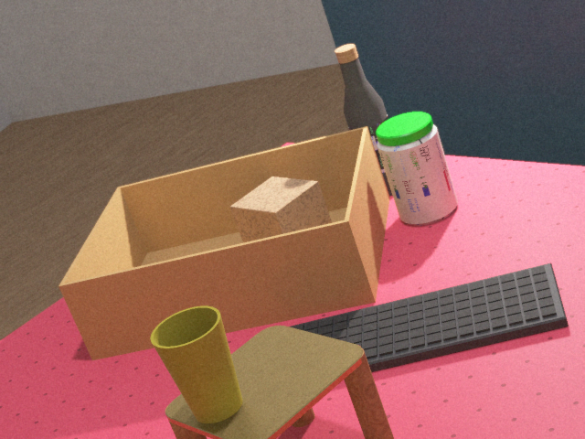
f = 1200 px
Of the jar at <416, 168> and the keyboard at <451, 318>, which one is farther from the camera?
I think the jar.
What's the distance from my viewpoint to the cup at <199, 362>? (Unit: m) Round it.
1.1 metres from the camera.
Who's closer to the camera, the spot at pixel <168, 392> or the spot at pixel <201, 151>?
It looks like the spot at pixel <168, 392> is nearer.
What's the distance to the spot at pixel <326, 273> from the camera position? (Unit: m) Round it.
The depth is 1.5 metres.
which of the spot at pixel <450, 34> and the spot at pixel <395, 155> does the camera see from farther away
the spot at pixel <450, 34>
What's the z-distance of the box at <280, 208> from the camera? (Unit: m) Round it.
Roughly 1.6 metres from the viewpoint.
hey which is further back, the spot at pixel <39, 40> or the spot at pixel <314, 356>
The spot at pixel <39, 40> is further.
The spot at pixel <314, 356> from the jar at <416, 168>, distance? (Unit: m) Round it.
0.5 metres or so.
